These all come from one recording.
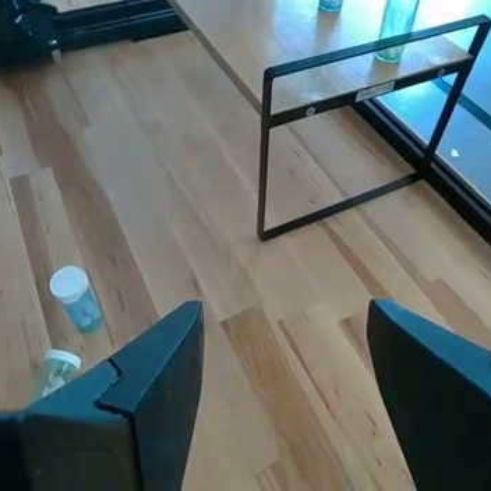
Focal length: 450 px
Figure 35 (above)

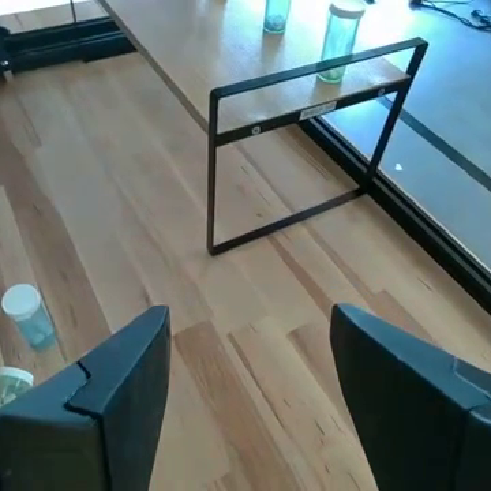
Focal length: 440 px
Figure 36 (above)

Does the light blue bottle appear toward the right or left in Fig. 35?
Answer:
left
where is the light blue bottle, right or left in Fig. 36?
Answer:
left
